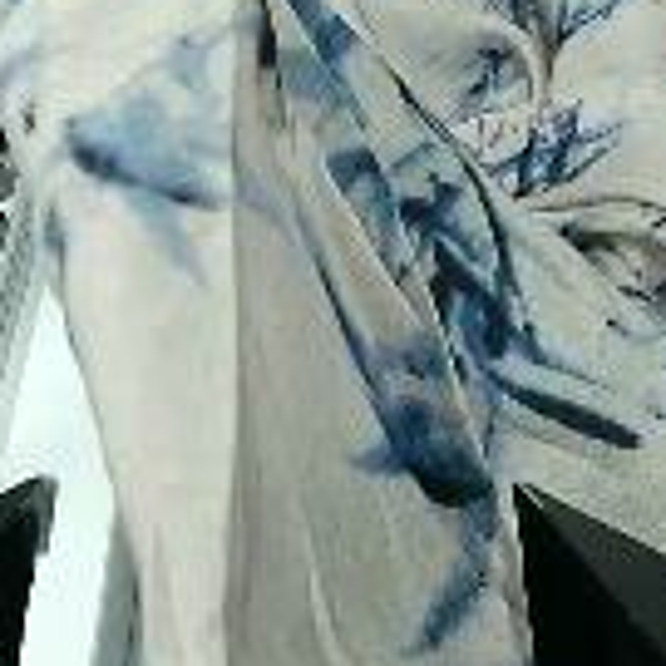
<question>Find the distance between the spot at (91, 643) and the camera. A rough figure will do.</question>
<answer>roughly 0.38 metres</answer>
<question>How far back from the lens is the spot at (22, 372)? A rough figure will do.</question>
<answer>roughly 0.51 metres</answer>
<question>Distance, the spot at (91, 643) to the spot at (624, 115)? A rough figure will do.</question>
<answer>roughly 0.25 metres</answer>
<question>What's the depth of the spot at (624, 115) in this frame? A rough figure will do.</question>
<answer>roughly 0.37 metres</answer>
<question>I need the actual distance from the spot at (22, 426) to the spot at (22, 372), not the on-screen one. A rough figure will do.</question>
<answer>roughly 0.04 metres</answer>
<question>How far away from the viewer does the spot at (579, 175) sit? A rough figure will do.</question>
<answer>roughly 0.36 metres</answer>
